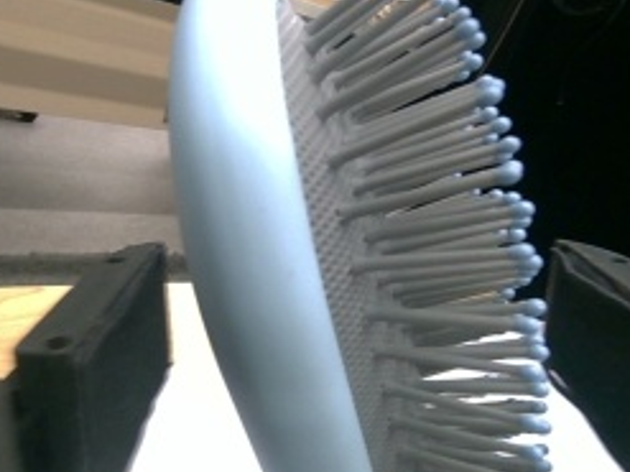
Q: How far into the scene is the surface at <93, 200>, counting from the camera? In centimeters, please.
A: 158.3 cm
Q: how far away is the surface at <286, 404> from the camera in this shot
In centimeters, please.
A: 7.4 cm
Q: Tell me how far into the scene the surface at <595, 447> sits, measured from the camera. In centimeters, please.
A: 36.2 cm
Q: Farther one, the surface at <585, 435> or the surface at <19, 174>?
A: the surface at <19, 174>
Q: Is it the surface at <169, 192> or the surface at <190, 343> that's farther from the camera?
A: the surface at <169, 192>
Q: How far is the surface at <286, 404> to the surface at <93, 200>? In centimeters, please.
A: 164.3 cm
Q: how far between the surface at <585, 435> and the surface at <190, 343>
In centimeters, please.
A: 26.8 cm
